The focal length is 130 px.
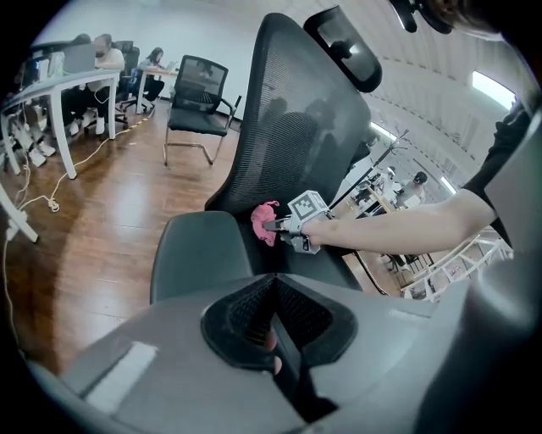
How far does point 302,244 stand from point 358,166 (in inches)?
147.65

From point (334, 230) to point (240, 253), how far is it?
0.26 metres

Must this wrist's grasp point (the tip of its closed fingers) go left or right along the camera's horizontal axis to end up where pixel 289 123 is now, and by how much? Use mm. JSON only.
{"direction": "right", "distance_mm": 32}

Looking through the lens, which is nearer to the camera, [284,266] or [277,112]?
[277,112]

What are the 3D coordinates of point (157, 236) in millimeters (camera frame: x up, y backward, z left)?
(-129, -624, 694)

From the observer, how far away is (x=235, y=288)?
0.259 ft

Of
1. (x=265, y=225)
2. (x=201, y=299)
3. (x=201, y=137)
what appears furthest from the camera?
(x=201, y=137)

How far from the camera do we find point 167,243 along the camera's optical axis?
91mm

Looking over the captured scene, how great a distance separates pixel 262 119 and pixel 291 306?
30.3 cm

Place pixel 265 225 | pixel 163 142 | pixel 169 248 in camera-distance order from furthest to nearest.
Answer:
1. pixel 163 142
2. pixel 265 225
3. pixel 169 248

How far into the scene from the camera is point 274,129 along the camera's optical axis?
0.25 metres

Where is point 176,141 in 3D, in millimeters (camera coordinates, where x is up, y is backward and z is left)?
(890, -1223, 1160)

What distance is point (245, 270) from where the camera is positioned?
105 mm

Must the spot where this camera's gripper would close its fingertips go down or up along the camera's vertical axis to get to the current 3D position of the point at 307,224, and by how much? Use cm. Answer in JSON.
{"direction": "up", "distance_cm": 3.0}

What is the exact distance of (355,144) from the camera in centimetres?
40.5

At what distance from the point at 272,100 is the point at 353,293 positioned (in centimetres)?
32.4

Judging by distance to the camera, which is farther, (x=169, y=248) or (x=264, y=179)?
(x=264, y=179)

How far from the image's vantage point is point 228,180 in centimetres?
26.4

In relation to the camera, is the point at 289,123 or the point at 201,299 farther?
the point at 289,123

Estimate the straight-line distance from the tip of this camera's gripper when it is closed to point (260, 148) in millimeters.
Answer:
252

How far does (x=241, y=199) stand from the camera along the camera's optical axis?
32.9 cm

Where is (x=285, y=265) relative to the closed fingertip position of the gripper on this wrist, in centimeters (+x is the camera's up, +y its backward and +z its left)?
(-9.7, -25.2, -3.3)

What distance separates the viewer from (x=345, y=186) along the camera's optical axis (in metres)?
3.16

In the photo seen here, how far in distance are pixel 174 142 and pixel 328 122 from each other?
5.494 ft

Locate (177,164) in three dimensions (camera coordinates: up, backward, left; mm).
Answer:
(485, -1029, 913)

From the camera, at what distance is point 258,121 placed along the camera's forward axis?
226 mm

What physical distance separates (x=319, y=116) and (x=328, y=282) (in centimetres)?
49.8
